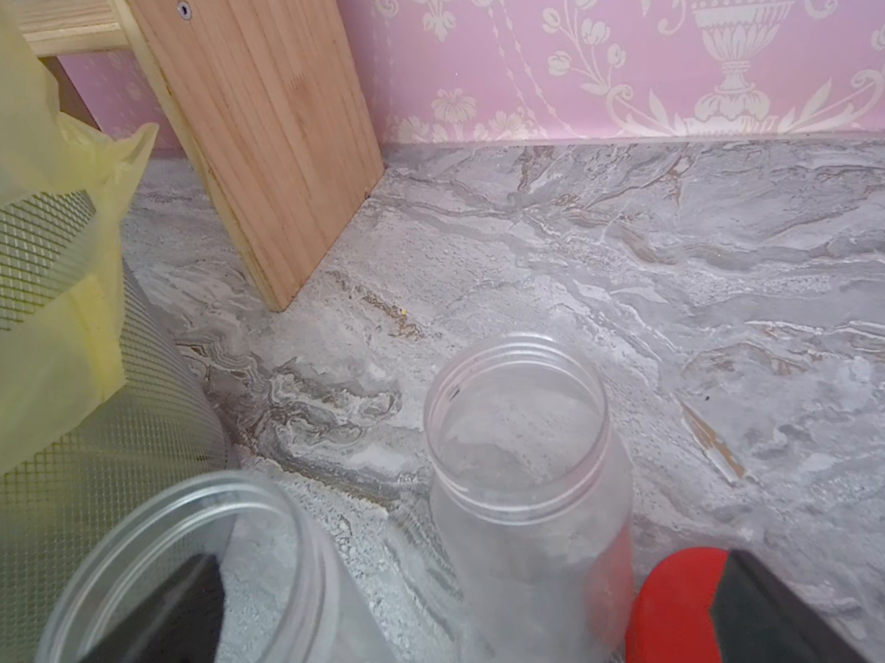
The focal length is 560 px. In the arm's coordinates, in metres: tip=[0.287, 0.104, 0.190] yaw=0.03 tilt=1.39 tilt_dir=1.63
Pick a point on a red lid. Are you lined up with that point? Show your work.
Red lid: pixel (672, 642)
Where the gripper would land, going straight down: below the image
Error right in the image: about 0.053 m
Error up in the image: about 0.044 m
Image right, in the arm's axes = (cos(yaw), sin(yaw)) = (cos(0.03), sin(0.03)) = (1.000, 0.030)
Image up, in the arm's axes = (-sin(yaw), cos(yaw)) = (-0.030, 1.000)
Move = error right * image right + error up * image up = 0.053 * (1.000, 0.030) + 0.044 * (-0.030, 1.000) = (0.052, 0.046) m
New position = tip + move = (0.287, 0.104) + (0.052, 0.046) = (0.339, 0.150) m
Length of the move = sqrt(0.052^2 + 0.046^2) = 0.069 m
Lined up (within 0.02 m)? 0.069 >= 0.02, so no
